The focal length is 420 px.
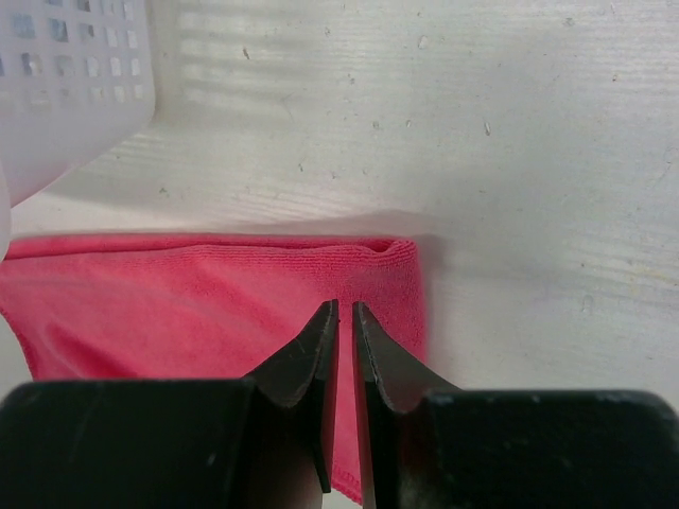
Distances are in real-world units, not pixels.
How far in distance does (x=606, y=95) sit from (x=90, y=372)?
326 mm

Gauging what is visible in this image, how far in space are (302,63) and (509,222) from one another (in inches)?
4.22

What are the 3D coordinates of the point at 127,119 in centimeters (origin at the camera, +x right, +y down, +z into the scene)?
(-9.6, -6.2, 18.0)

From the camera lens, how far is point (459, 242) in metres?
0.177

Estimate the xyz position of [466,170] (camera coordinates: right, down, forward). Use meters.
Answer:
(0.047, -0.036, 0.165)

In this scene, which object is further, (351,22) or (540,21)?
(351,22)

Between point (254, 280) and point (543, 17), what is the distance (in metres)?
0.156

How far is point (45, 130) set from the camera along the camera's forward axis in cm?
13.3

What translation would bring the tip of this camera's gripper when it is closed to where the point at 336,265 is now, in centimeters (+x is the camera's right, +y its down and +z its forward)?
(-0.3, -1.6, 3.1)

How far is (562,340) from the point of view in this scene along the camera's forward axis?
0.581 ft

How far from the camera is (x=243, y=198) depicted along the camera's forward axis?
0.684ft

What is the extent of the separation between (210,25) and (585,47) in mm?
149

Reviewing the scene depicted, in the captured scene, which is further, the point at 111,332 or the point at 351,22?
the point at 111,332

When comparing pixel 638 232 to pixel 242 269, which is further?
pixel 242 269

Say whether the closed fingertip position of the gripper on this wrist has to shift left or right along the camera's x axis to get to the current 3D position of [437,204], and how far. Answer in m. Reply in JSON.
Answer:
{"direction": "right", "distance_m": 0.039}

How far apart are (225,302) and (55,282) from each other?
0.435ft

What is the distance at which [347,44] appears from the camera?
0.164 m

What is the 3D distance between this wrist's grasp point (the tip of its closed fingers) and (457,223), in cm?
6.3

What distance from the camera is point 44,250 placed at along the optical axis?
26.8cm

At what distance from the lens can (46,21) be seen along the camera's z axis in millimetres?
129

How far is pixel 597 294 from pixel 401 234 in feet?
0.271

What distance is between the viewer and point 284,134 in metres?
0.187

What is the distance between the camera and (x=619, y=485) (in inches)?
1.15

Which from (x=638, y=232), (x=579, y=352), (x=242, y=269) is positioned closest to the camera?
(x=638, y=232)

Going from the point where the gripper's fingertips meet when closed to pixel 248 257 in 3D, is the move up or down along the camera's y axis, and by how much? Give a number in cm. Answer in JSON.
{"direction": "up", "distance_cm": 2.0}

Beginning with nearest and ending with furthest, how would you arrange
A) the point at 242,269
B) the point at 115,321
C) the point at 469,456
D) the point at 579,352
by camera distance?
the point at 469,456, the point at 579,352, the point at 242,269, the point at 115,321

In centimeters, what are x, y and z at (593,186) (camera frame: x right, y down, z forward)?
(9.0, -2.7, 15.1)
